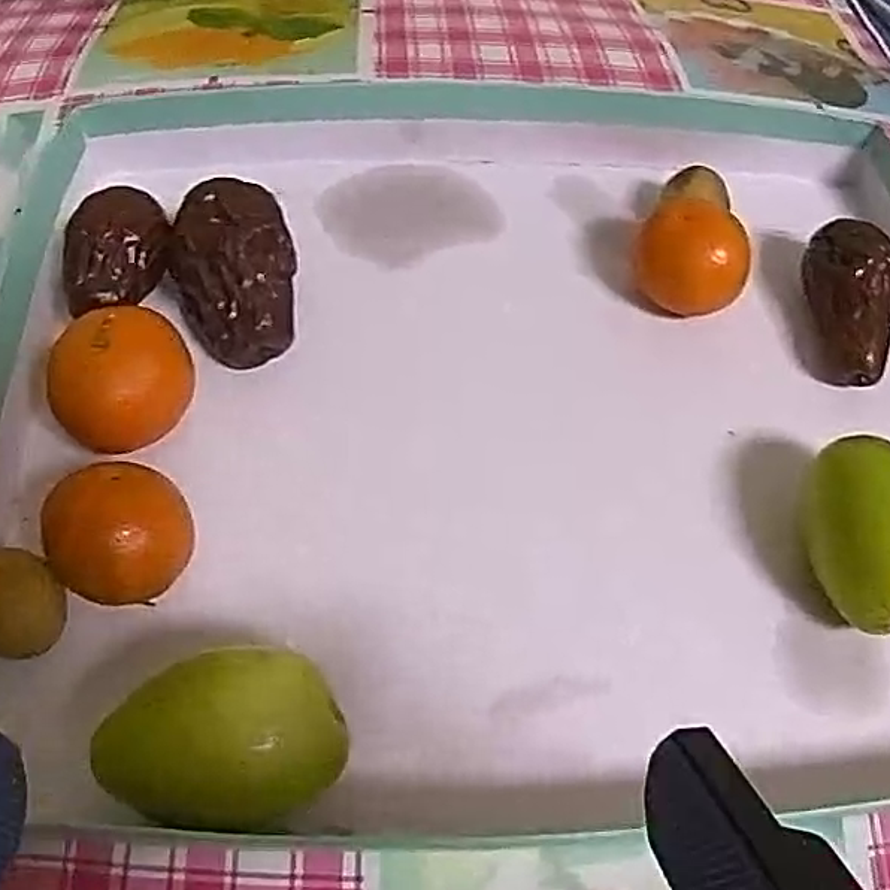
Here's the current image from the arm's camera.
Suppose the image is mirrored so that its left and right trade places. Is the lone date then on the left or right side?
Left.
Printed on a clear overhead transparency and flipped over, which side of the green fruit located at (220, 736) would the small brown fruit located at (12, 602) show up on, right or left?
Right.
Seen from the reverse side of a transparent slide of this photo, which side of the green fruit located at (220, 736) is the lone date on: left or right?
Left.
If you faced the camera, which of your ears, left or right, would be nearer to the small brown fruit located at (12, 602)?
Right.
